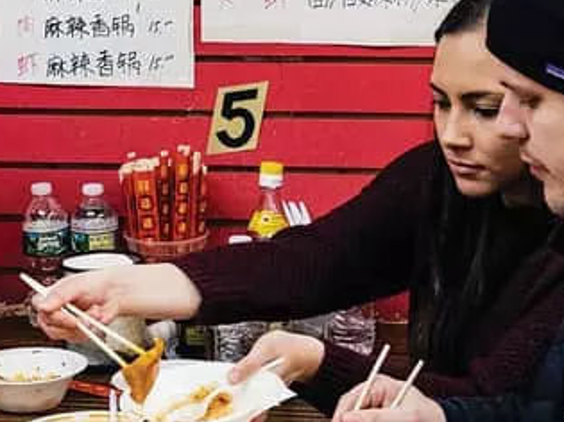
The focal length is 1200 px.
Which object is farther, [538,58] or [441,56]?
[441,56]

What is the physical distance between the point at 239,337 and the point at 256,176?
23.6 inches

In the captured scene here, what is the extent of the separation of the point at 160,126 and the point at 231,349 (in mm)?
720

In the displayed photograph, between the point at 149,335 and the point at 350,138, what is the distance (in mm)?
826

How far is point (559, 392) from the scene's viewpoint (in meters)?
1.69

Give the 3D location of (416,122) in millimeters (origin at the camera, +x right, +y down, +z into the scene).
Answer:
(334, -222, 3015)

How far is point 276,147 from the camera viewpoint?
3044 mm

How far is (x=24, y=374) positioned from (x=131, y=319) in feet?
0.79

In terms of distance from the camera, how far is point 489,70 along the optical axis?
6.82 ft

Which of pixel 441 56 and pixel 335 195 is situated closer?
pixel 441 56

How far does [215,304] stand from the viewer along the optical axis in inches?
95.3

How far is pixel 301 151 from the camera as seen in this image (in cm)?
304

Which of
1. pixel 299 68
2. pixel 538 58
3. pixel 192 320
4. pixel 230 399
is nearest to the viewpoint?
pixel 538 58

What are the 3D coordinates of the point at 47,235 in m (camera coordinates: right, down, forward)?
(-0.55, 0.06, 2.77)

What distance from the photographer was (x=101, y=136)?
305cm

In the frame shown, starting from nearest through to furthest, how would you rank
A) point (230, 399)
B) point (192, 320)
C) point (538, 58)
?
point (538, 58) → point (230, 399) → point (192, 320)

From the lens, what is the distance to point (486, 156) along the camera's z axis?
213 cm

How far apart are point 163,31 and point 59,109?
0.34 meters

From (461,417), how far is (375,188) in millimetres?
747

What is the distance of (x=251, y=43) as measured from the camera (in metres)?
2.98

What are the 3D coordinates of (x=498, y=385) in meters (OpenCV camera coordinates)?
(0.36, 0.29, 2.04)

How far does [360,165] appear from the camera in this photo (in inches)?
120

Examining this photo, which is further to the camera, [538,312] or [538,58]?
[538,312]
